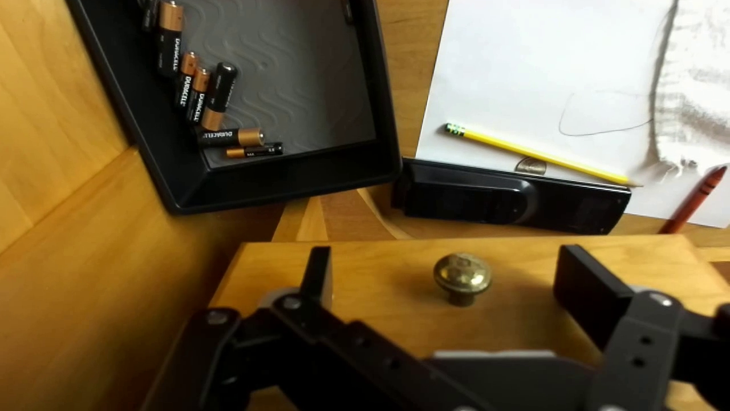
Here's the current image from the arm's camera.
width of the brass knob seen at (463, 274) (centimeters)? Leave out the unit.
1.8
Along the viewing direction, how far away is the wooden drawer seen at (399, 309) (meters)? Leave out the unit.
0.158
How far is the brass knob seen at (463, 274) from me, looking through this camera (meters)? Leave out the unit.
0.153
